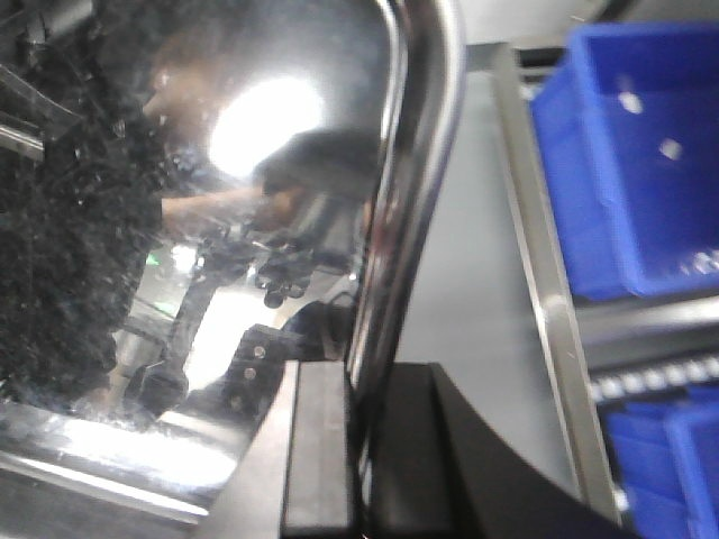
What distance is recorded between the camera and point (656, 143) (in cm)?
89.9

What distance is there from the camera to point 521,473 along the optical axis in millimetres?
74

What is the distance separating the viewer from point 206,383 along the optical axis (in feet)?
0.55

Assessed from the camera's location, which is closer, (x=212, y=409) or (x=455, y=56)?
(x=455, y=56)

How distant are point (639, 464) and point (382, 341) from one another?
2.864ft

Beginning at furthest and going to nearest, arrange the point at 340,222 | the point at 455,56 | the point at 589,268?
the point at 589,268, the point at 340,222, the point at 455,56

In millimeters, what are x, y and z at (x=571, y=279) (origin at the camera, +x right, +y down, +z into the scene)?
(373, 49, 982)

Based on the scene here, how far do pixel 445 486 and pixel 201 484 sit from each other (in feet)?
0.39

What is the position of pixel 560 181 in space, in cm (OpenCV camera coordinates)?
(29.9, -10.5, 83.1)

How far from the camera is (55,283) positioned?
0.576 feet

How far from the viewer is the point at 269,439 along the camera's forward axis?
0.293 ft

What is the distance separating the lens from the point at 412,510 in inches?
3.05

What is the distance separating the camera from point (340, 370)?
0.347 ft

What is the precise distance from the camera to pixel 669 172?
89.4cm

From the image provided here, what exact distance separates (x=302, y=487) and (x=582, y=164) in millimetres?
759

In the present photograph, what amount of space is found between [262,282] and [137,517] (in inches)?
3.31

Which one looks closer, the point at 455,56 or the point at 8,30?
the point at 455,56

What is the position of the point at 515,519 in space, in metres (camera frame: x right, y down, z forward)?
(0.018, 0.030, 0.063)

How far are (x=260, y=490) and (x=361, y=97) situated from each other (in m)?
0.09

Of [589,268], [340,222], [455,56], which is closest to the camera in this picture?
[455,56]

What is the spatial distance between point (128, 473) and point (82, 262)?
6.8 centimetres

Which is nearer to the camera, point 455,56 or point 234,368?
point 455,56

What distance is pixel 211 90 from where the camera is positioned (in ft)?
0.51
